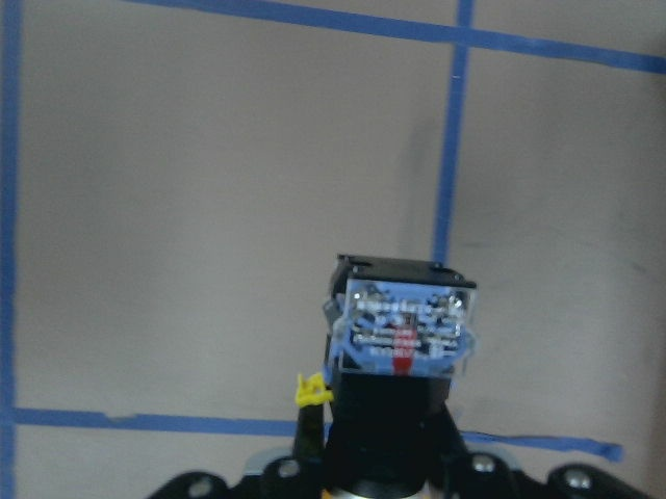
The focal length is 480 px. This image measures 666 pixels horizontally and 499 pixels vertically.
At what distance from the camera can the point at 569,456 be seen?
0.312 metres

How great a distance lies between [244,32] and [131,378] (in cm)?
20.4

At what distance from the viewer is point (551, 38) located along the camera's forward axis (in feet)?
0.913

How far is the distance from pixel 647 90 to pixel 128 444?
37.3 cm

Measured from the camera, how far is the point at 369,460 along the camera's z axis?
0.127 m

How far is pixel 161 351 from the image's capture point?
0.278 meters

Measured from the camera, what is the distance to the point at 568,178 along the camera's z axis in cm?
28.9

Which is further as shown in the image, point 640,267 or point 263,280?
point 640,267

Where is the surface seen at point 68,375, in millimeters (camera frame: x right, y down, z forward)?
(-151, 71, 274)

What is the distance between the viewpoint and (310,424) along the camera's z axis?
13.7 centimetres

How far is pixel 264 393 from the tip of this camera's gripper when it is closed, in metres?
0.140

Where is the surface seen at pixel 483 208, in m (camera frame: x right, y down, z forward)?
(0.088, -0.025, 0.286)

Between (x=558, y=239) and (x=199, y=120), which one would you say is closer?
(x=199, y=120)

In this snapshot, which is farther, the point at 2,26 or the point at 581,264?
the point at 581,264

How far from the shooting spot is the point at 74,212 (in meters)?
0.264

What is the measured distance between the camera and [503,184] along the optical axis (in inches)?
11.26

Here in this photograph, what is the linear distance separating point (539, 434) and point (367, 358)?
0.239 meters

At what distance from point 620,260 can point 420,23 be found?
188 millimetres

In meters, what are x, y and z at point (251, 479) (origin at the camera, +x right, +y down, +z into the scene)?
(-0.020, 0.056, 0.119)

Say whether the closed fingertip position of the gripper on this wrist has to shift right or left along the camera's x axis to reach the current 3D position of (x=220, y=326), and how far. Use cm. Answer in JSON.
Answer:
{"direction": "left", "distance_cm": 7.8}

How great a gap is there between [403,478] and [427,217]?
0.588ft

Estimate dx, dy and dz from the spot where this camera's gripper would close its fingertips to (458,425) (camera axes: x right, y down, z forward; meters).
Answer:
(0.065, 0.051, 0.141)

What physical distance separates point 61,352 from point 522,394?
276 mm

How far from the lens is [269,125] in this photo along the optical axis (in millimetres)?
268

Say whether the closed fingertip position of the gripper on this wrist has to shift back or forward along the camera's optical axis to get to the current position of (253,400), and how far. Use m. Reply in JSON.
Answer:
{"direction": "forward", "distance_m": 0.126}
